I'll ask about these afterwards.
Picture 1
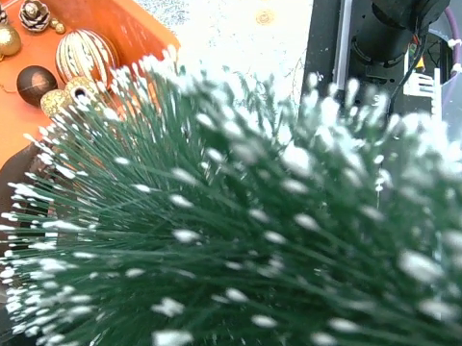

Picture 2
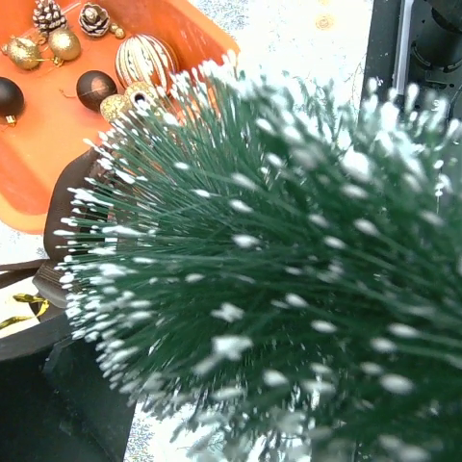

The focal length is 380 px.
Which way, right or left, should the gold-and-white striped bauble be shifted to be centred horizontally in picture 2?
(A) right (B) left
A

